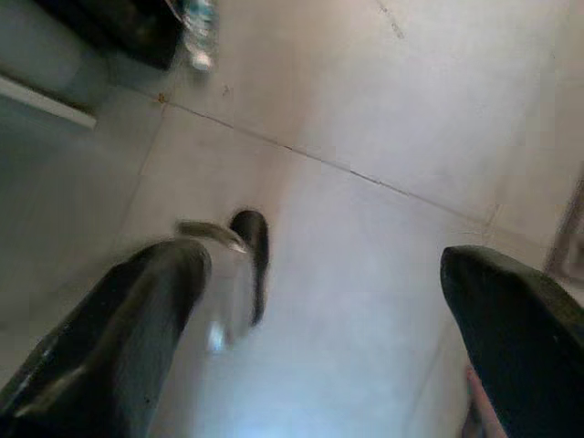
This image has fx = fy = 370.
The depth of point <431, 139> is 0.61 m.
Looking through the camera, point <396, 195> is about 0.60 m away.
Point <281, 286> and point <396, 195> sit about 0.24 m from each other.
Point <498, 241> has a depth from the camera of 0.60 m.
